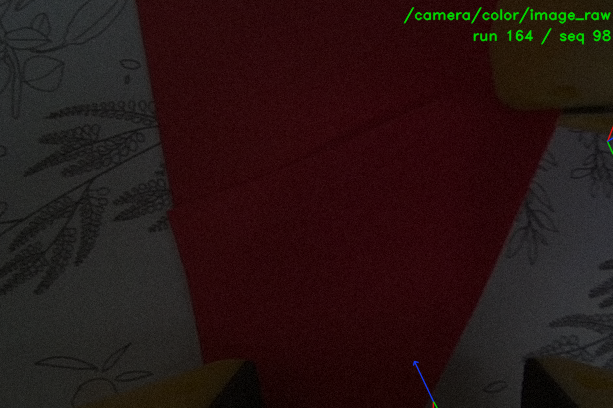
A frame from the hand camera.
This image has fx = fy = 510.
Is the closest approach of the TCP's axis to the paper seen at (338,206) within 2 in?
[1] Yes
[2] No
1
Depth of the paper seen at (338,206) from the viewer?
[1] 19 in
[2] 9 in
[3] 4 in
3
